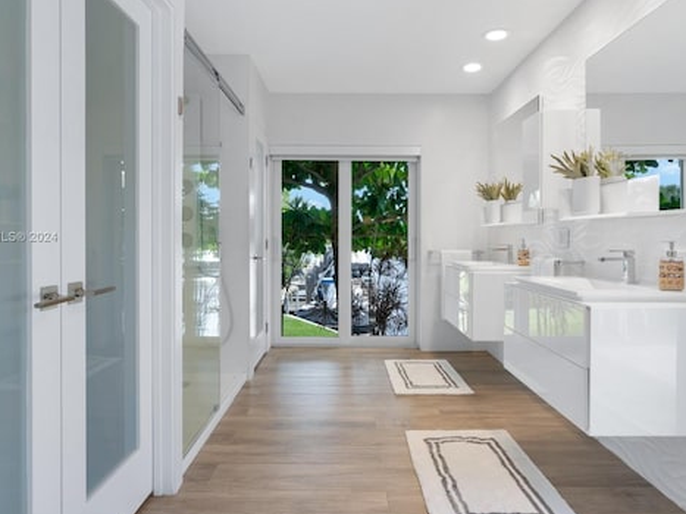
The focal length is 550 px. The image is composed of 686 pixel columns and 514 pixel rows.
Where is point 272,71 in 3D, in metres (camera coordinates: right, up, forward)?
(-0.54, 1.43, 4.16)

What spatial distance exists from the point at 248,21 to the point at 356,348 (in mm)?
2986

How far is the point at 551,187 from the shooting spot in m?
3.33

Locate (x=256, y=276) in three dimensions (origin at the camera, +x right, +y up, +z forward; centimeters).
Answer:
(-70, -16, 439)

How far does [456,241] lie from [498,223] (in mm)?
665

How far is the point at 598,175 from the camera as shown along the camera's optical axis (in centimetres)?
265

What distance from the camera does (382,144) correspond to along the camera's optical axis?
4.86m

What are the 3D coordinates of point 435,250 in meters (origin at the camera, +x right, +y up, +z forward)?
(0.83, 0.06, 4.89)

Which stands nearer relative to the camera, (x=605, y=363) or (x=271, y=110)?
(x=605, y=363)

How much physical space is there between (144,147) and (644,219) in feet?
6.82

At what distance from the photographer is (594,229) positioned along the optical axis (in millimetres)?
2808

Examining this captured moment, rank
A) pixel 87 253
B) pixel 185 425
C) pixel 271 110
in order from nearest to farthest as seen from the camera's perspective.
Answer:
pixel 87 253
pixel 185 425
pixel 271 110

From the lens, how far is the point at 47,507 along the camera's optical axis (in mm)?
1426

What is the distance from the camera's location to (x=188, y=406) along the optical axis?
2551mm

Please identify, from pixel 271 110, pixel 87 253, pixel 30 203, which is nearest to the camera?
pixel 30 203

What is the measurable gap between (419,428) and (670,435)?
1.34 m

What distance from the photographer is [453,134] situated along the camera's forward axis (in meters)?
4.86

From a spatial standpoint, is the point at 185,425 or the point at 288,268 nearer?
the point at 185,425

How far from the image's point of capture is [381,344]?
202 inches

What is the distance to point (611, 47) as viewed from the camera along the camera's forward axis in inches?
99.6

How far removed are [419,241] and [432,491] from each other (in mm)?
2920

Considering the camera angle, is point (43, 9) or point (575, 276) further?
point (575, 276)

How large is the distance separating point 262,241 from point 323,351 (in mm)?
1135
